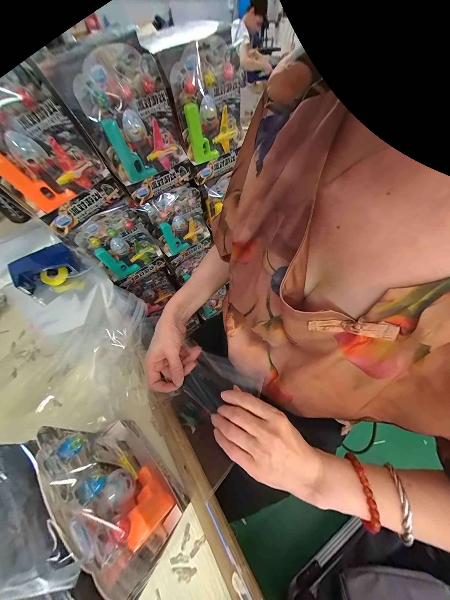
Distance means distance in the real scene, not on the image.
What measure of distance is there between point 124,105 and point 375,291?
44.8cm

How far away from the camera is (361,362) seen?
0.167 m

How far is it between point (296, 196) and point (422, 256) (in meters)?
0.096

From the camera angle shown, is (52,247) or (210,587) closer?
(210,587)

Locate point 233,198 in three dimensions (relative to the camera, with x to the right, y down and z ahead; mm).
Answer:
(11, -135, 254)

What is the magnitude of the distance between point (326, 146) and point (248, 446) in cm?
27.6

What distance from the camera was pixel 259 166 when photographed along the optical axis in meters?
0.176

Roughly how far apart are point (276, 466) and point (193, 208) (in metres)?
0.538

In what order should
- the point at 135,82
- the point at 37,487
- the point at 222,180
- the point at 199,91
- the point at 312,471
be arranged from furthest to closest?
the point at 222,180
the point at 199,91
the point at 135,82
the point at 312,471
the point at 37,487

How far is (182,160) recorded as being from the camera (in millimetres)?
426

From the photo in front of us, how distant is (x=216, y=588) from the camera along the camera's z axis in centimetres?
22.3

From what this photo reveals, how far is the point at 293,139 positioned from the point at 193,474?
0.413 meters

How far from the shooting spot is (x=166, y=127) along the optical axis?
1.198ft

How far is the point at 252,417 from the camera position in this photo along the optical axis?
21.3cm

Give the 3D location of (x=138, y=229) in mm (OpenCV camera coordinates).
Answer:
(-206, -169, 454)

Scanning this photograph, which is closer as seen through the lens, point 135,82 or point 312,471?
point 312,471

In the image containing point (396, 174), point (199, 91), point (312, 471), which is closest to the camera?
point (396, 174)

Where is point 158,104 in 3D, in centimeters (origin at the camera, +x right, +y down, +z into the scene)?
(-11.8, -34.7, 33.6)

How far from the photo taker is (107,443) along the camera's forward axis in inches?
9.74

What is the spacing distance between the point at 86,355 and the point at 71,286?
23.7 centimetres

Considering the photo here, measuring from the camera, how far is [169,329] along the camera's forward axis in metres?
0.315

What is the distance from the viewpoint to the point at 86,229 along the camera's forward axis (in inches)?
15.29
